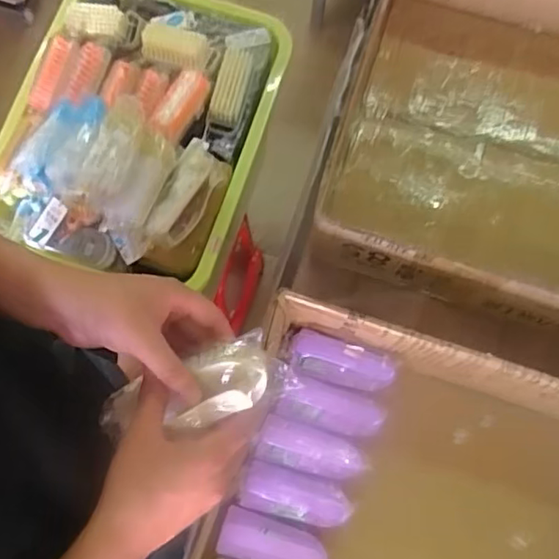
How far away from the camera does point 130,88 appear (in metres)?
0.91

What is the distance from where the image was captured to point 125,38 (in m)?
0.92

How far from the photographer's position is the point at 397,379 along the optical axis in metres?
0.77

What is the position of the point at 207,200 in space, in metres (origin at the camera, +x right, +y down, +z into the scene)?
(-0.101, -0.096, 0.796)

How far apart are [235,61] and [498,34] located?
1.255ft

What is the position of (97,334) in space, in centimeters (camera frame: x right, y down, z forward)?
(-13.9, 4.5, 42.7)

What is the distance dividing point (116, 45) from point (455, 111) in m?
0.51

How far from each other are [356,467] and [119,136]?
51.1 cm

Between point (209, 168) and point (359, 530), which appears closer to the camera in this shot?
point (359, 530)

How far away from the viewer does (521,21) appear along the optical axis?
93.8 cm

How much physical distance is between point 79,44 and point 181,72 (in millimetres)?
176

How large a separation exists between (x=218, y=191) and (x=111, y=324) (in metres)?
0.40

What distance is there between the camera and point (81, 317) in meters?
0.42

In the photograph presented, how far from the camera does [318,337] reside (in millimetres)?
731

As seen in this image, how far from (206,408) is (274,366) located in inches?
2.78

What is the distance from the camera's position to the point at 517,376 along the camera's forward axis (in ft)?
2.23

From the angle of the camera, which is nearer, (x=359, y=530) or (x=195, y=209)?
(x=359, y=530)

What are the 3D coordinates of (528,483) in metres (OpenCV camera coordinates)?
(0.327, 0.276, 0.746)

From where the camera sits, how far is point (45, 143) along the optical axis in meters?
0.81

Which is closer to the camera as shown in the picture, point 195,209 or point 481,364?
point 481,364

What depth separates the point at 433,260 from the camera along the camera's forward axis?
0.73 m
